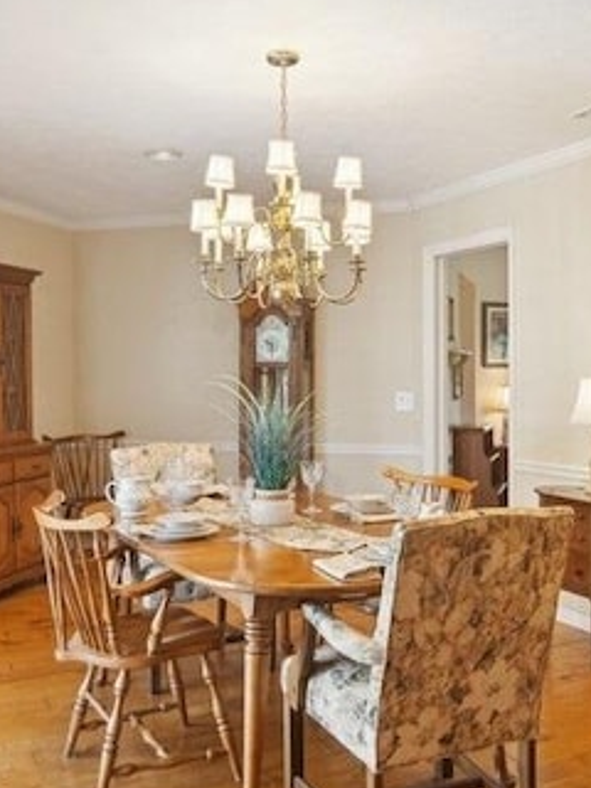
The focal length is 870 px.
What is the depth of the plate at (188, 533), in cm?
286.3
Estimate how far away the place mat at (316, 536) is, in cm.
285.9
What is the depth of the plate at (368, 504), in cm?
336.1
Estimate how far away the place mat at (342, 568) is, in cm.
243.4
